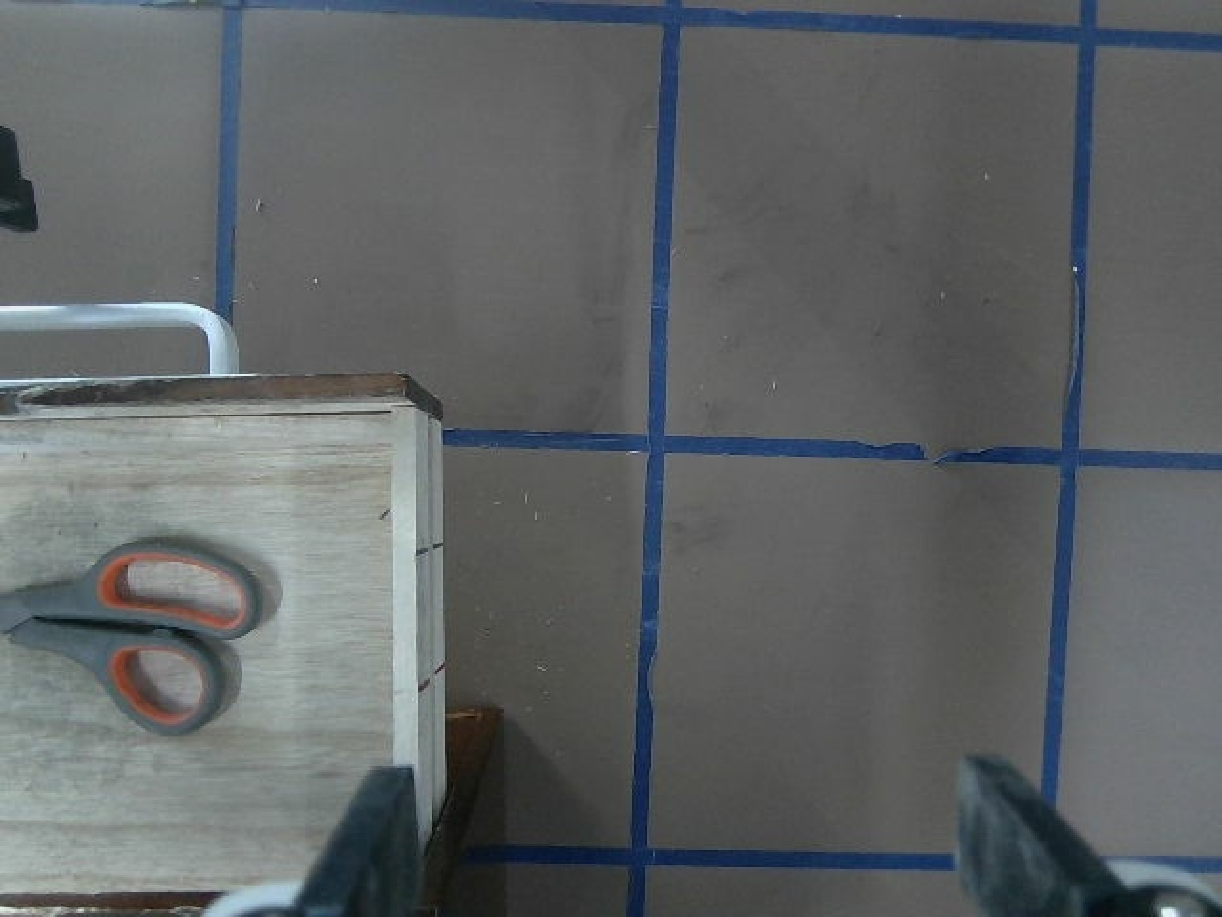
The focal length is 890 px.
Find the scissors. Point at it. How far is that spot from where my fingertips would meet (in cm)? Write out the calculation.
Where the fingertips would meet: at (680, 780), depth ≈ 16.0 cm
Scissors: at (90, 619), depth ≈ 37.1 cm
Ahead = object depth - fingertip depth = 37.1 - 16.0 = 21.1 cm
Right of the fingertips ≈ -23.1 cm
Down from the fingertips ≈ 0.9 cm
Distance = sqrt(ahead^2 + right^2 + down^2) = sqrt(21.1^2 + (-23.1)^2 + 0.9^2) = 31.3 cm
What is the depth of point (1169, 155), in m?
0.503
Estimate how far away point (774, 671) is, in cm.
50.9
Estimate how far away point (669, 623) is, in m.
0.506
